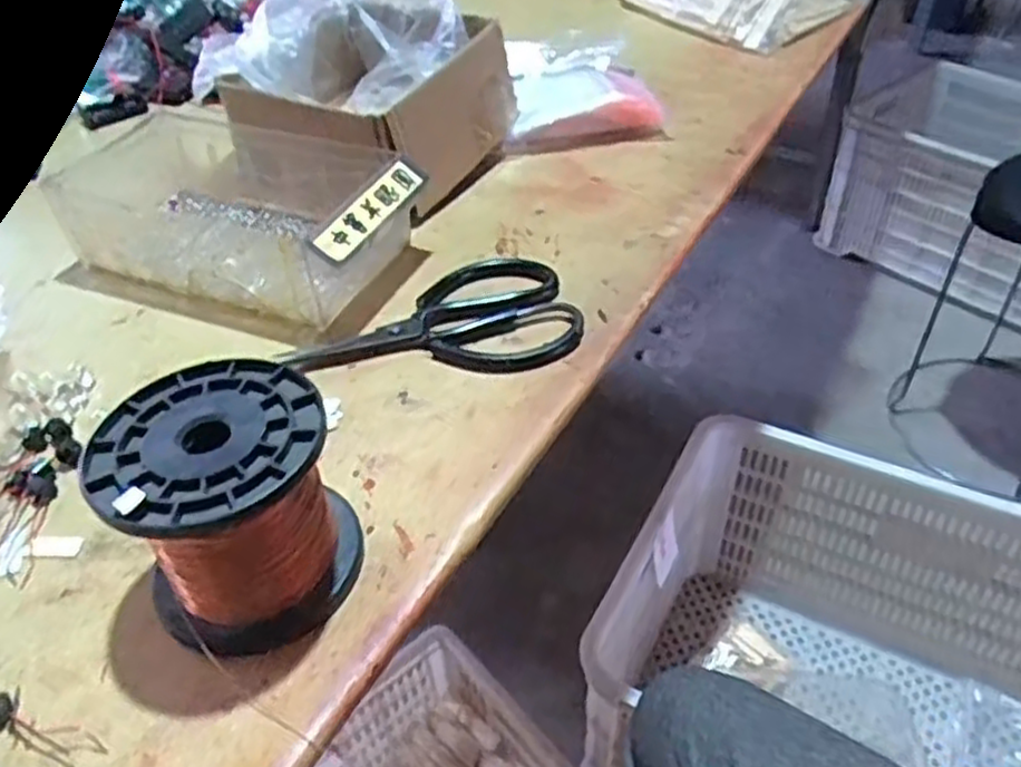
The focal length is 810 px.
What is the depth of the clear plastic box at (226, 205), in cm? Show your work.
Edges: (48, 176), (401, 254)
Physical span ≈ 25.5 cm
Span in pixels = sqrt((401 - 48)^2 + (254 - 176)^2) = 362 px
Depth = focal length * physical span / span in pixels = 810 * 25.5 / 362 = 57.1 cm
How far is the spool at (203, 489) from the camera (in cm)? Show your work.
Edges: (152, 381), (310, 634)
Physical span ≈ 13.3 cm
Span in pixels = sqrt((310 - 152)^2 + (634 - 381)^2) = 298 px
Depth = focal length * physical span / span in pixels = 810 * 13.3 / 298 = 36.2 cm
